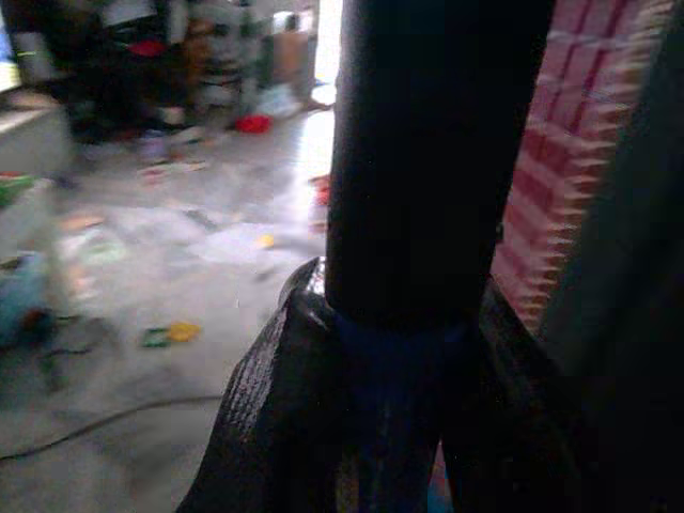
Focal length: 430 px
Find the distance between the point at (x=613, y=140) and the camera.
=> 44.9 cm
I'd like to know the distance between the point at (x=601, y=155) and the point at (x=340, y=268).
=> 50.0 cm
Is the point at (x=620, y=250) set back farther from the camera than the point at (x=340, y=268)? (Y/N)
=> Y
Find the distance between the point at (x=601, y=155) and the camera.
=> 46.4 cm
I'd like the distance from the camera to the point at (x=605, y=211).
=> 48.6 cm
